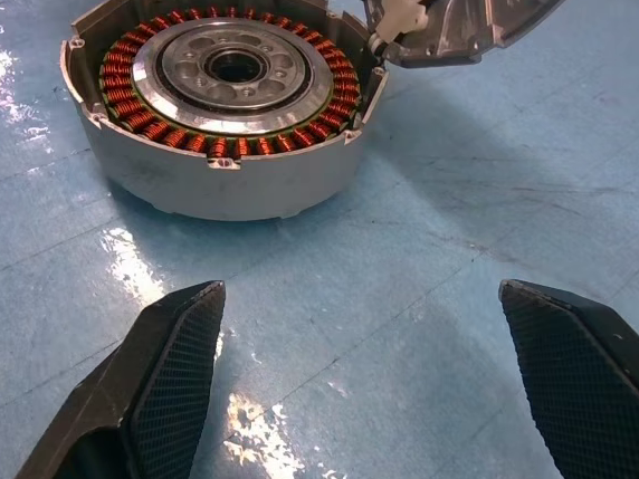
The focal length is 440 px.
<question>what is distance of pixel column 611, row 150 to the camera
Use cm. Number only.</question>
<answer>19.8</answer>
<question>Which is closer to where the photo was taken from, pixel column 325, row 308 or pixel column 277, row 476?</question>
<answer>pixel column 277, row 476</answer>
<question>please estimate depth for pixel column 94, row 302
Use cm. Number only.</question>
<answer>12.0</answer>
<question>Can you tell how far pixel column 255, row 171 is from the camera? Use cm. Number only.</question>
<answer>11.5</answer>
